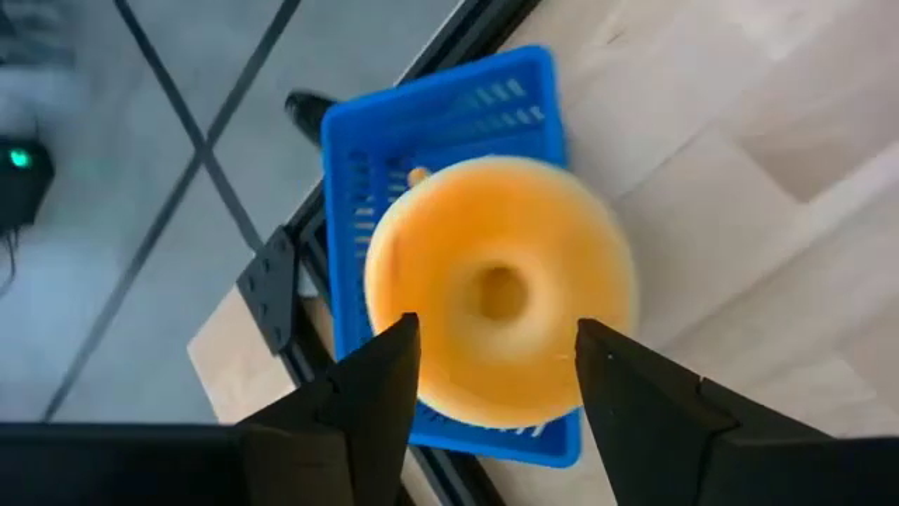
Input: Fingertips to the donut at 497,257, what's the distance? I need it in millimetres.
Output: 31
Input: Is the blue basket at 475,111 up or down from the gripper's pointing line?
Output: up
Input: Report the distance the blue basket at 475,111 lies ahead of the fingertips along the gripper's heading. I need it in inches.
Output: 4.5
